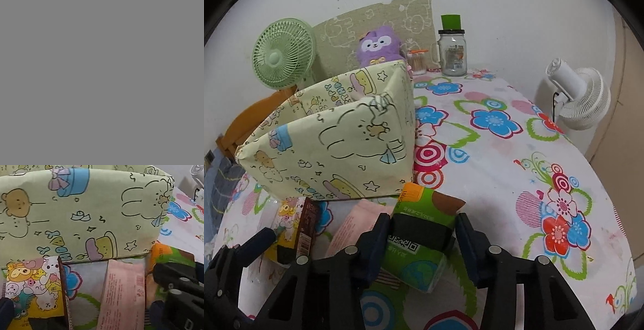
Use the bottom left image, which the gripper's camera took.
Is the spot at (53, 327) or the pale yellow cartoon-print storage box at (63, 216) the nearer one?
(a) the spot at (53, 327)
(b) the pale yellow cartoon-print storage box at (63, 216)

a

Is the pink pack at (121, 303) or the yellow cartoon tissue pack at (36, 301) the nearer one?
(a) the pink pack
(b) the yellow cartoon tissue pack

b

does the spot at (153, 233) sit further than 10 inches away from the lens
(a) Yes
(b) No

b

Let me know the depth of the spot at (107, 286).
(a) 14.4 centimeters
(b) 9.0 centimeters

a

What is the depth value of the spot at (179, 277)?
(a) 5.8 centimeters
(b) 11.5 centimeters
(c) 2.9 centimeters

b

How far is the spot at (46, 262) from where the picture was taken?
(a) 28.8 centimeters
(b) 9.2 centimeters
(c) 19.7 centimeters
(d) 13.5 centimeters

d

